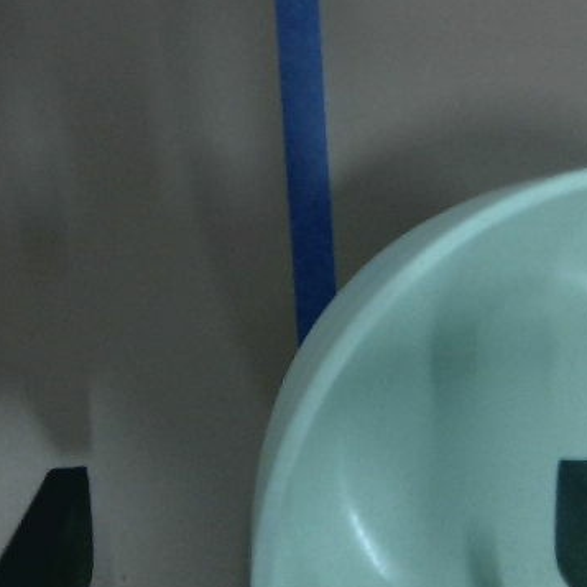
1. Give the end-effector-frame move to the green bowl at pixel column 586, row 314, all three parts. (Unit: meters)
Right 0.063 m, up 0.031 m, forward 0.019 m.
